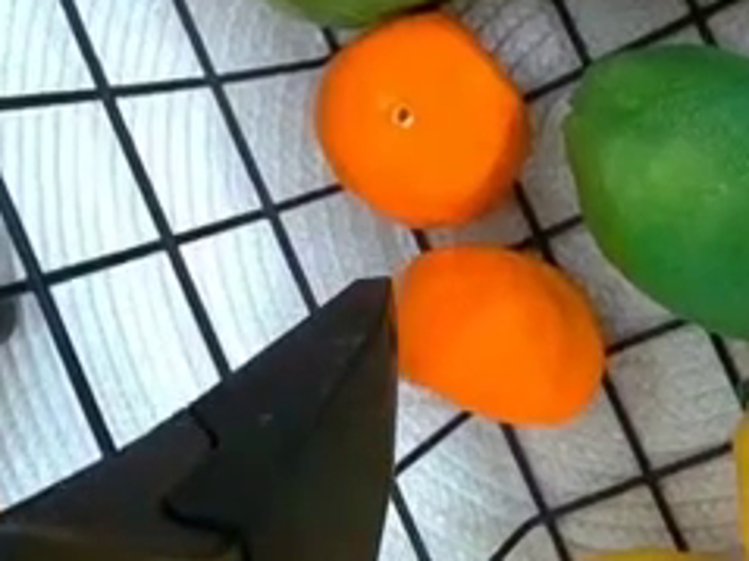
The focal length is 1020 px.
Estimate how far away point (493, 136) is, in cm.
19.7
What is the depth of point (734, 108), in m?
0.171
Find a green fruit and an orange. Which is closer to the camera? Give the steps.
Green fruit: pixel (747, 183), depth ≈ 16.9 cm
Orange: pixel (421, 114), depth ≈ 19.3 cm
Comparison: 16.9 < 19.3
Closer to the camera: green fruit
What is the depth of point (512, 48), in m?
0.225
